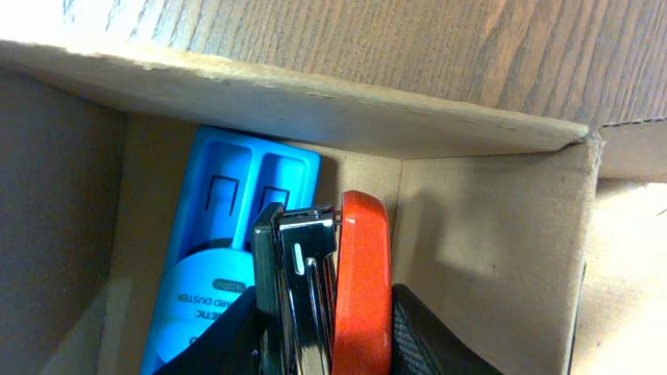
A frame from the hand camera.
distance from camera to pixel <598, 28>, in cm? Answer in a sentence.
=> In this image, the depth of pixel <598, 28> is roughly 19.2 centimetres.
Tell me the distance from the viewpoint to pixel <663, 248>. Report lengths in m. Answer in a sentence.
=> Pixel <663, 248> is at a depth of 0.166 metres.
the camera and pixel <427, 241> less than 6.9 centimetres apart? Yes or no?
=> No
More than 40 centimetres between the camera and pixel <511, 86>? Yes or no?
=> No
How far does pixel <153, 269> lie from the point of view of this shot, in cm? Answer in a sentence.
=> From the lens, pixel <153, 269> is about 15.2 centimetres away.
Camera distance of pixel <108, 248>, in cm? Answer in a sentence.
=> The camera sees pixel <108, 248> at a depth of 14.5 centimetres.
